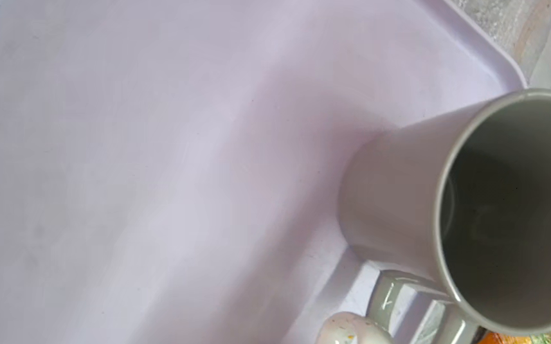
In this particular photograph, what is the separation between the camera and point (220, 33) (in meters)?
0.24

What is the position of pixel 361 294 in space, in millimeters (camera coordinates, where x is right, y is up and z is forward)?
(52, -68, 246)

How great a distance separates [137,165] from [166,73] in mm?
46

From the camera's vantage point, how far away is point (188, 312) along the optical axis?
231 millimetres

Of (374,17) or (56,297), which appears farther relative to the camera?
(374,17)

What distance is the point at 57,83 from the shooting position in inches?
8.92

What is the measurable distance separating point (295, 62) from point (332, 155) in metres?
0.05

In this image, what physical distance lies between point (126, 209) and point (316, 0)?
0.471ft

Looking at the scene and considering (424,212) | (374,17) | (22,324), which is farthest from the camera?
(374,17)

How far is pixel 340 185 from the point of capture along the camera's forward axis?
24.6 cm

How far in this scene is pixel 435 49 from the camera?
257mm

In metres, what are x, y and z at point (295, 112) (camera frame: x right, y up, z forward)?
(0.012, 0.029, 0.244)

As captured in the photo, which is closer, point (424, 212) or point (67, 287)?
point (424, 212)

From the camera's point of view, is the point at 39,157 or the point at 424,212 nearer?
the point at 424,212

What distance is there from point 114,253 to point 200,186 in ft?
0.17

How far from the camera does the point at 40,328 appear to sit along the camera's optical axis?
221mm

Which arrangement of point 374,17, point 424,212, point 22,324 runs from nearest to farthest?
point 424,212, point 22,324, point 374,17

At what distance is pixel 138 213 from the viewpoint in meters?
0.23

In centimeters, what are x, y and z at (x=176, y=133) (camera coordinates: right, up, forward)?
(-4.9, 1.7, 23.4)

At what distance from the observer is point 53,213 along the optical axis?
8.82 inches

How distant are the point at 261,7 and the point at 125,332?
17.3 centimetres

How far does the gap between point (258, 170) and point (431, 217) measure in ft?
0.40

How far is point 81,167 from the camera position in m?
0.23
